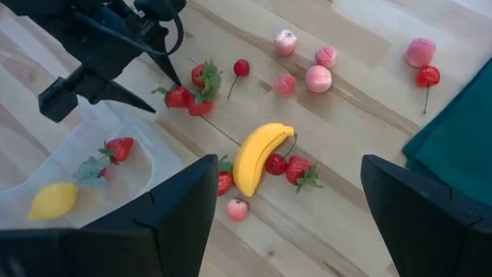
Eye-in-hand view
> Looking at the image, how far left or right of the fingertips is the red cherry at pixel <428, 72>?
Right 169 mm.
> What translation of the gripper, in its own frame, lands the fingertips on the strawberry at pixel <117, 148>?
Left 221 mm / down 118 mm / forward 251 mm.
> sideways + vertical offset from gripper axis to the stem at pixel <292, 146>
Right 15 mm / down 102 mm.
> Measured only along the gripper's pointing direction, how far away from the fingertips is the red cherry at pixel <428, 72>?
About 230 mm.
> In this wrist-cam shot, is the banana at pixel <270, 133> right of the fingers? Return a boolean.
False
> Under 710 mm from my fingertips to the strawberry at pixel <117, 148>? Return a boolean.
True
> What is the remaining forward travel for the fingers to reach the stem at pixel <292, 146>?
About 225 mm.
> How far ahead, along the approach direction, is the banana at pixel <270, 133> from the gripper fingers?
About 212 mm.
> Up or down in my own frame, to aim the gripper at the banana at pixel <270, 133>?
Down.
